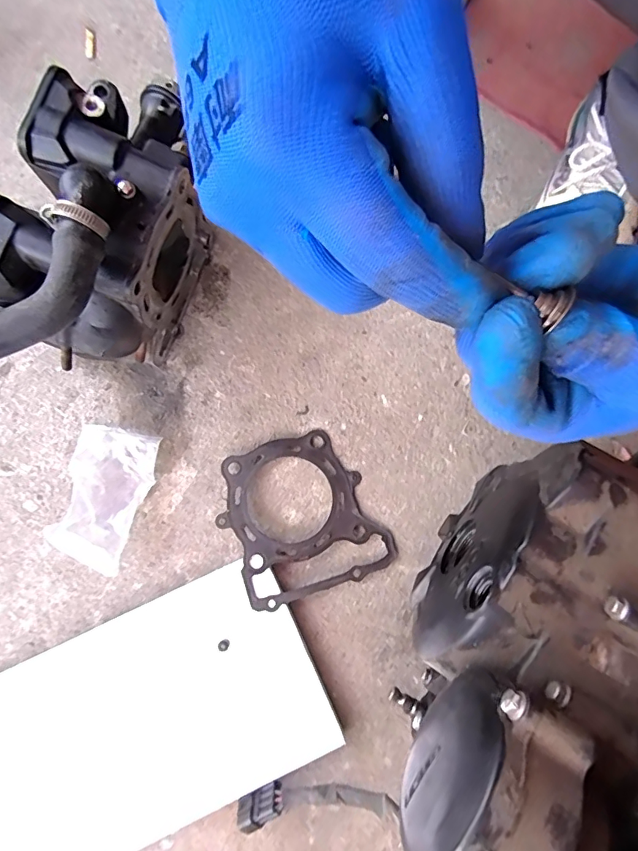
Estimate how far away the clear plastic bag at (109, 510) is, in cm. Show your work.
Opposite edges: (129, 431), (79, 563)
Real size ~ 12.5 cm
Size in pixels = sqrt((129 - 79)**2 + (563 - 431)**2) = 141 px
Focal length ~ 460 px
Distance = focal length * real size / size in pixels = 460 * 12.5 / 141 = 40.8 cm
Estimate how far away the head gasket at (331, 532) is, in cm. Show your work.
Opposite edges: (266, 442), (328, 590)
Real size ~ 14.4 cm
Size in pixels = sqrt((328 - 266)**2 + (590 - 442)**2) = 160 px
Distance = focal length * real size / size in pixels = 460 * 14.4 / 160 = 41.4 cm
